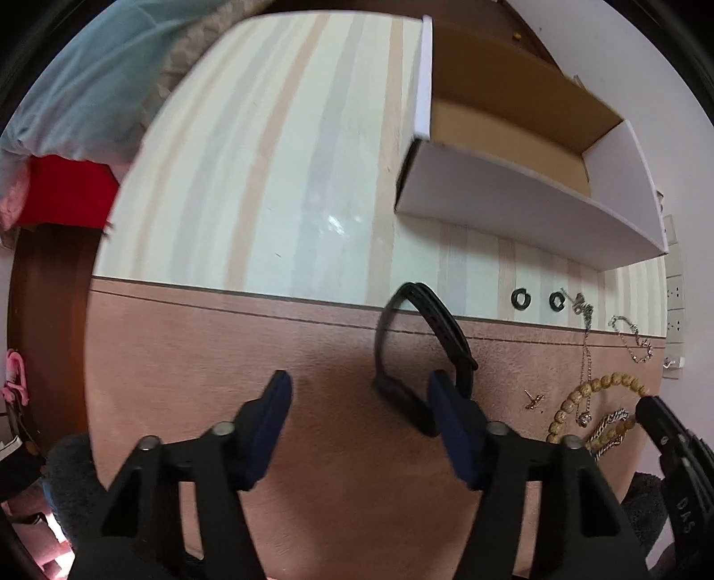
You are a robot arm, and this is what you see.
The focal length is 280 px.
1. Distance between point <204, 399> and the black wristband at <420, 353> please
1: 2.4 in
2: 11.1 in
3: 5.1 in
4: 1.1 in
3
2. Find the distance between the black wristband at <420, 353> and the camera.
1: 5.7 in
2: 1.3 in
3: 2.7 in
1
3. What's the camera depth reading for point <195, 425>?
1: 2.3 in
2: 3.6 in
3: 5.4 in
3
